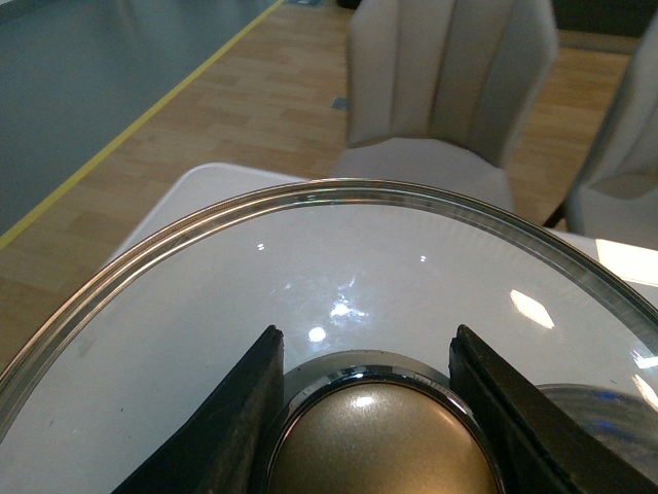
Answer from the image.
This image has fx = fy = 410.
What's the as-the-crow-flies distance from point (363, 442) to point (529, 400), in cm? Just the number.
3.1
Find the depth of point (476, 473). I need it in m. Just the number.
0.072
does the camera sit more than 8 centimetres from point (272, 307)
yes
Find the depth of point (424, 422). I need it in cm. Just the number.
7.8
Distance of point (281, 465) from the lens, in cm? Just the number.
7.0
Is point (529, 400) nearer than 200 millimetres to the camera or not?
yes
